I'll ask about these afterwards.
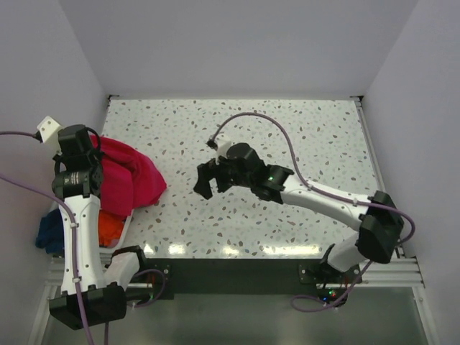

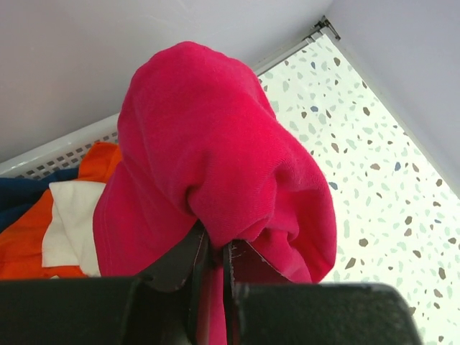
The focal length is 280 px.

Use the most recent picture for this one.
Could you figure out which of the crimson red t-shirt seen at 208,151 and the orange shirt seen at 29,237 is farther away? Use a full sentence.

For the crimson red t-shirt seen at 208,151 versus the orange shirt seen at 29,237, the deeper object is the orange shirt.

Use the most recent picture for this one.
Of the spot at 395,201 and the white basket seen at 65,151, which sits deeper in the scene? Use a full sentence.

Comparing the spot at 395,201 with the white basket seen at 65,151, the object at greater depth is the spot at 395,201.

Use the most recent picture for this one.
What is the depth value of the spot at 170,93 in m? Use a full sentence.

The range from the camera to the spot at 170,93 is 0.126 m.

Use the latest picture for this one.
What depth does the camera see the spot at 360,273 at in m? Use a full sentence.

The camera sees the spot at 360,273 at a depth of 0.466 m.

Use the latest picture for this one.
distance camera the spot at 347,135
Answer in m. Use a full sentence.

The camera is separated from the spot at 347,135 by 0.524 m.

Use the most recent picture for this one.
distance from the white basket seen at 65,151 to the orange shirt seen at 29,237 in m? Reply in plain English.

Straight-line distance, the white basket seen at 65,151 to the orange shirt seen at 29,237: 0.094 m.

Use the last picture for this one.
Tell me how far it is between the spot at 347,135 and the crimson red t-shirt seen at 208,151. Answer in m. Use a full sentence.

The distance separating the spot at 347,135 and the crimson red t-shirt seen at 208,151 is roughly 0.475 m.

